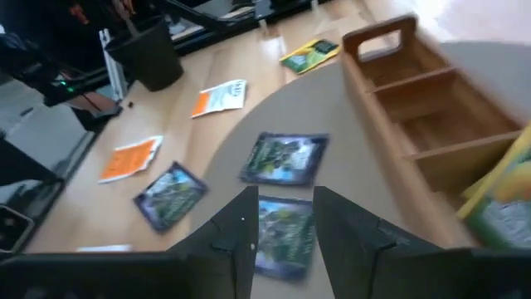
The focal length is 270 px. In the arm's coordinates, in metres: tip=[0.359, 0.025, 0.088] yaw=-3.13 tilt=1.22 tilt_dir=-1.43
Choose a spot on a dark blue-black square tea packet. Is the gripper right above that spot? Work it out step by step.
Dark blue-black square tea packet: pixel (283, 231)
Where the gripper would land: (333, 289)
Gap right in the picture ~ -0.030 m
Gap up in the picture ~ 0.045 m
Picture right, in the arm's axes = (cos(yaw), sin(yaw)) = (cos(-3.13), sin(-3.13)) = (-1.000, -0.012)
Picture up, in the arm's axes = (-sin(yaw), cos(yaw)) = (0.012, -1.000)
Move = gap right * picture right + gap up * picture up = -0.030 * (-1.000, -0.012) + 0.045 * (0.012, -1.000) = (0.031, -0.045) m
Target = tip + move = (0.359, 0.025) + (0.031, -0.045) = (0.390, -0.020) m
Length of the move = sqrt(0.031**2 + (-0.045)**2) = 0.055 m
Lined up (within 0.02 m)? 0.055 >= 0.02, so no
